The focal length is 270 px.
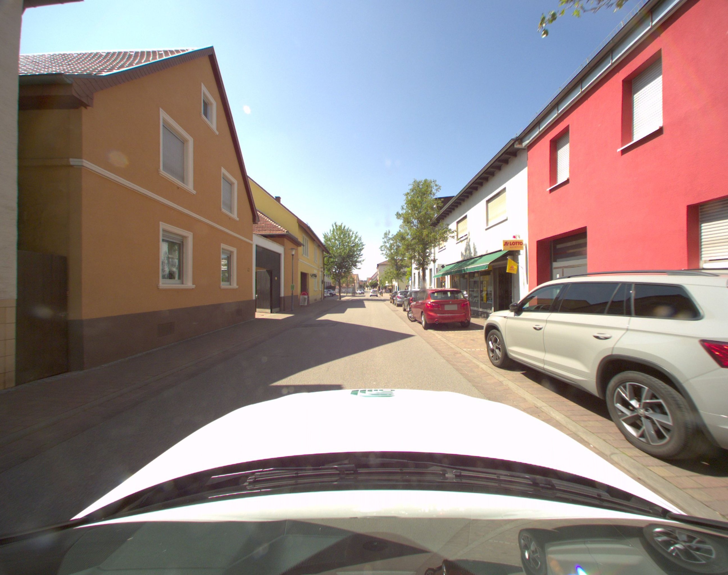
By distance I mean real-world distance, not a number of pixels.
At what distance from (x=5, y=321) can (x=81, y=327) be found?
1071 mm

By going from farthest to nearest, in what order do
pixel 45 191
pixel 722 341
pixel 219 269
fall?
1. pixel 219 269
2. pixel 45 191
3. pixel 722 341

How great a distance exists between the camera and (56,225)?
17.6 feet

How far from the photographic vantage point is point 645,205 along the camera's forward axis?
19.0 ft

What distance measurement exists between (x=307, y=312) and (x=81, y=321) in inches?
497

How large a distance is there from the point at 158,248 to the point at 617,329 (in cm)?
946

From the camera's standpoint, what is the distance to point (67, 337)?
5.21 m

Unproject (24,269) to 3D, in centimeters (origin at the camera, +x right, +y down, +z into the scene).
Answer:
(-573, -26, 453)

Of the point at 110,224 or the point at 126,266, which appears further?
the point at 126,266

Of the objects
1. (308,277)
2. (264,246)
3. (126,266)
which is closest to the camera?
(126,266)

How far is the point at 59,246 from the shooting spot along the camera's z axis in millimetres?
5101

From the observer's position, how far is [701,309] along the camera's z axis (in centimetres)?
212

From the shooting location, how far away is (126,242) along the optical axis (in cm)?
630

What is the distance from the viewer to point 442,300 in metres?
10.0

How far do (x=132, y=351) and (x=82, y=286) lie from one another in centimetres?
154

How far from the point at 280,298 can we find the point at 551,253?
1600cm

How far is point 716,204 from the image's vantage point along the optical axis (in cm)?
478

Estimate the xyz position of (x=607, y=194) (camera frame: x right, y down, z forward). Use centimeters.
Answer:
(591, -223, 674)

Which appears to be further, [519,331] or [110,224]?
[110,224]

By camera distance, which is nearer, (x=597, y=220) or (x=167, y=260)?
(x=597, y=220)

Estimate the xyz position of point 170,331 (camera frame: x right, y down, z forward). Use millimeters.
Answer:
(-5682, 1289, 7809)

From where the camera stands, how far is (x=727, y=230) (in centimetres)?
464

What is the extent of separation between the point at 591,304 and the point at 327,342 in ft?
18.7
